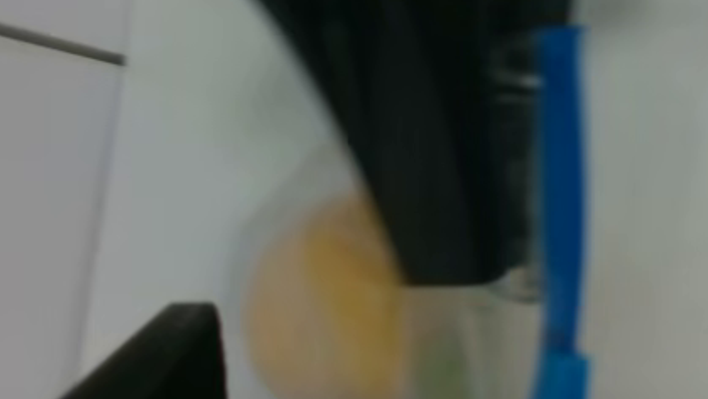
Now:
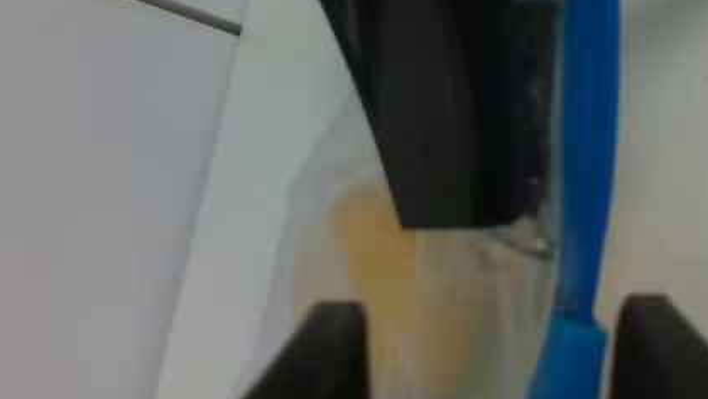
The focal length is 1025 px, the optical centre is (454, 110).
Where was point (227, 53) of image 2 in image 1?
[111, 84]
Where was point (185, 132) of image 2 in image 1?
[76, 169]
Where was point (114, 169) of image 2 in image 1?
[7, 215]
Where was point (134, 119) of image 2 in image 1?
[23, 161]
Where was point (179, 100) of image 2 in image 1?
[68, 137]
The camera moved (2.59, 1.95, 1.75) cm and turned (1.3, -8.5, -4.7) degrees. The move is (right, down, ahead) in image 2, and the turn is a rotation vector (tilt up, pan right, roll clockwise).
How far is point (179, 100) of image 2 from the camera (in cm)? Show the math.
Match in image 1: (68, 137)
Lens distortion: small
Without the rotation = (68, 137) rotated by (-1.3, 8.5, 4.7) degrees = (232, 134)
Parallax in x = 232 - 179 = 53 px
Pixels from centre = 232 - 454 = -222 px
Depth = (focal length · move right - pixels from centre · move ahead) / parallax = (1025 · 2.59 - (-222) · 1.75) / 53 = (2654.75 - (-388.5)) / 53 = 3043.25 / 53 = 57.4 cm
